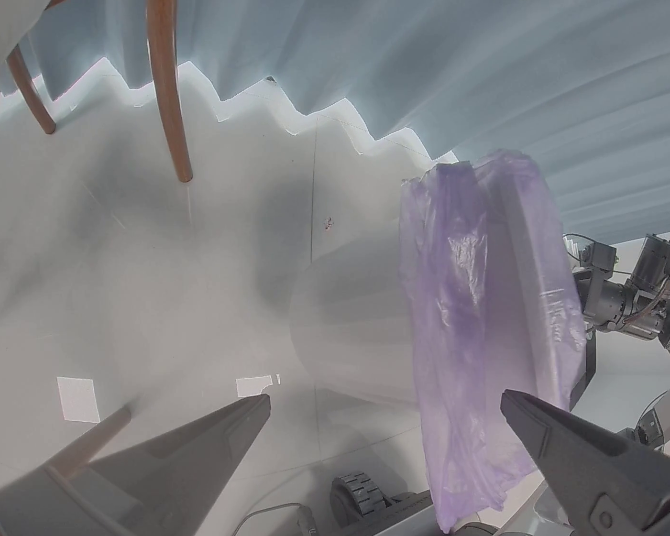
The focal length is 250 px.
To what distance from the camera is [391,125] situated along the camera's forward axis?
0.561 m

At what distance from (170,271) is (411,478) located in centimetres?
72.1

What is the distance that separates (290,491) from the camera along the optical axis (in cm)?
39.0

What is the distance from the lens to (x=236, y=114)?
1.658 ft

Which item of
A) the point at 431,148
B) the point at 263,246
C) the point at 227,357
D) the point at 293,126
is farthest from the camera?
the point at 431,148

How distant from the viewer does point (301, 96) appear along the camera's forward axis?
0.491 m

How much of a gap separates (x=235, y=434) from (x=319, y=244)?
0.473 metres

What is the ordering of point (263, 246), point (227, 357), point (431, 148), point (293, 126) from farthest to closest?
1. point (431, 148)
2. point (293, 126)
3. point (263, 246)
4. point (227, 357)

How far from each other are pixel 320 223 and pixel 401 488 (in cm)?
68.5

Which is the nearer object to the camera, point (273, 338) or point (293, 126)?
point (273, 338)

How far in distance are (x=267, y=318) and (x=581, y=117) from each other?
3.006 ft

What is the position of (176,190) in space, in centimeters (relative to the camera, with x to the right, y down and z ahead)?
(-30.5, -14.6, 43.2)

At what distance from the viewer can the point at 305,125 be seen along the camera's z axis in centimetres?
57.6

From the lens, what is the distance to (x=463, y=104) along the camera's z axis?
527 mm

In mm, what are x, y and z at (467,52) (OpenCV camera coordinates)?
(220, -397, 319)

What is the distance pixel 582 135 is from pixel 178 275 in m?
1.018

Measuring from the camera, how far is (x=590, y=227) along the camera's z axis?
98.9 centimetres

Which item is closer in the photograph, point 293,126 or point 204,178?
point 204,178

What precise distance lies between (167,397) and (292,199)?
44.4 centimetres

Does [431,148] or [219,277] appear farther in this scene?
[431,148]

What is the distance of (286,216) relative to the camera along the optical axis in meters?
0.516

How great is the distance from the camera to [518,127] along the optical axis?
0.547m

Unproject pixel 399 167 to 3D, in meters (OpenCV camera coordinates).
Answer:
(0.182, -0.297, 0.684)
